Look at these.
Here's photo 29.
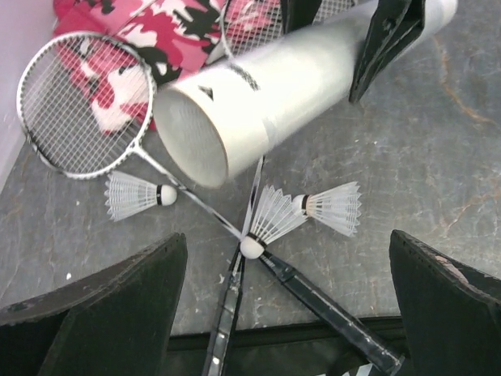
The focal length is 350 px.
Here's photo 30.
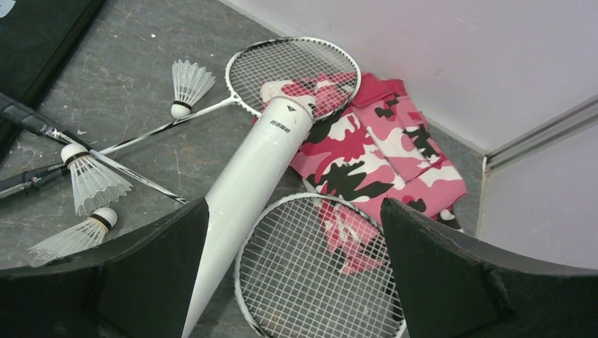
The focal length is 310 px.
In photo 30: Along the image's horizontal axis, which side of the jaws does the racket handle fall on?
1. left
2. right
1. left
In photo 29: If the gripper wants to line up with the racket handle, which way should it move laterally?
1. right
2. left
1. right
